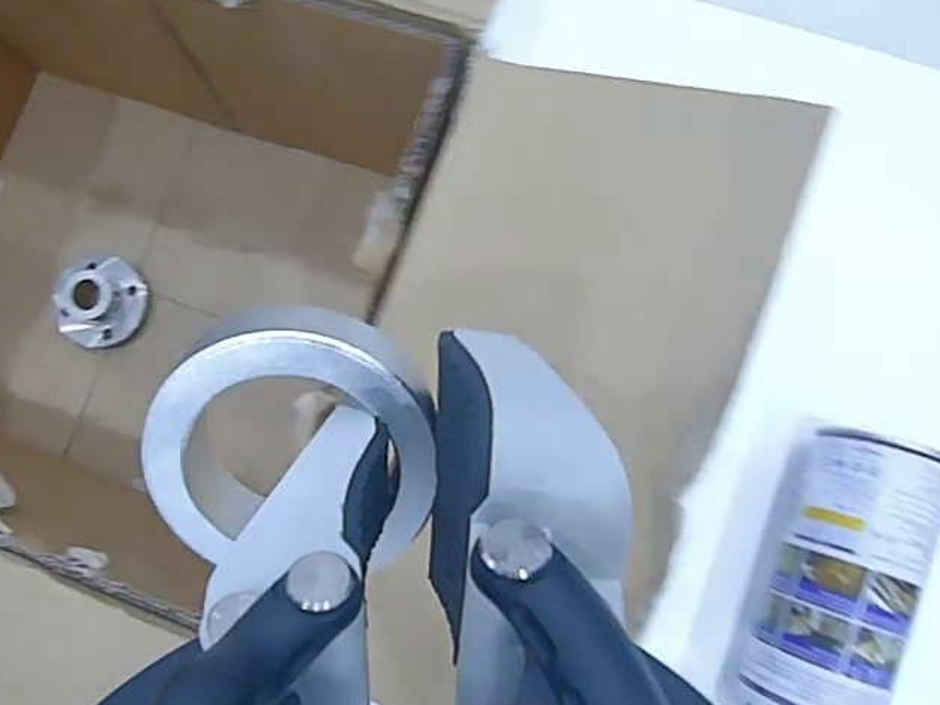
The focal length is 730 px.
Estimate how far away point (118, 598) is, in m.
0.259
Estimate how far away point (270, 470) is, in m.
0.390
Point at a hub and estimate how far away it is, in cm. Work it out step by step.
Location: (97, 303)
Edge pixels: (52, 303), (149, 303)
Apparent size = 149 - 52 = 97 px
Physical size ≈ 5.6 cm
Distance from the camera = focal length · physical size / apparent size = 730 · 5.6 / 97 = 42.1 cm
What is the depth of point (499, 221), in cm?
25.1
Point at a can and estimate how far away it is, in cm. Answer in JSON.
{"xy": [842, 593], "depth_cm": 33.3}
